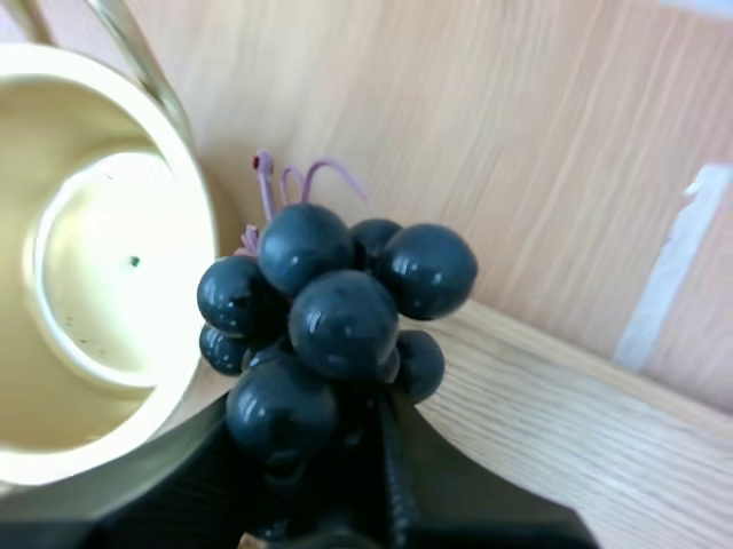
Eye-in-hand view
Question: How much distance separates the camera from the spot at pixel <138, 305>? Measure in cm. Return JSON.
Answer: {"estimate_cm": 23.6}

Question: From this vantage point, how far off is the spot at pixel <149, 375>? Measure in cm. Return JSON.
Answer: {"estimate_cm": 23.3}

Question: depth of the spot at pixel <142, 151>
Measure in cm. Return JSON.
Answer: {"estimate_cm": 23.0}

